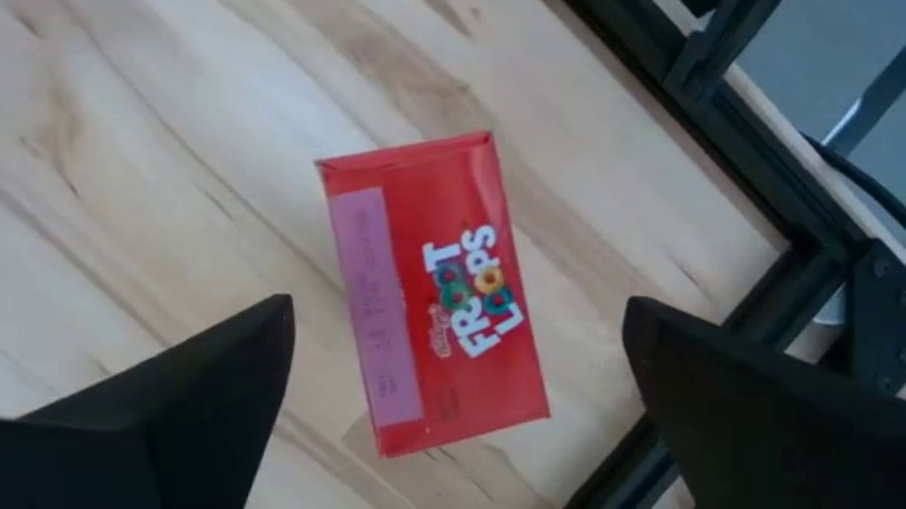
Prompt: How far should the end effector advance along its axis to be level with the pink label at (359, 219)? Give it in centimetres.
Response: 1.7

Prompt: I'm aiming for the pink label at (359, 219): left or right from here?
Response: left

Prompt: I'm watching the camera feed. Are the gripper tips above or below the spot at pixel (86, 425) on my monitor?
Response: above

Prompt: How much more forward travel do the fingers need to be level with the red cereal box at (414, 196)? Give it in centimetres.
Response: 2.0

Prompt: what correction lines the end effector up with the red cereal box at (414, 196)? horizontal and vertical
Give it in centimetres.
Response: 1.1 left, 2.2 up

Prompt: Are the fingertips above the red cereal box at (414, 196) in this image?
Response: no

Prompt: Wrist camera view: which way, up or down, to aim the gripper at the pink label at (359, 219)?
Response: up

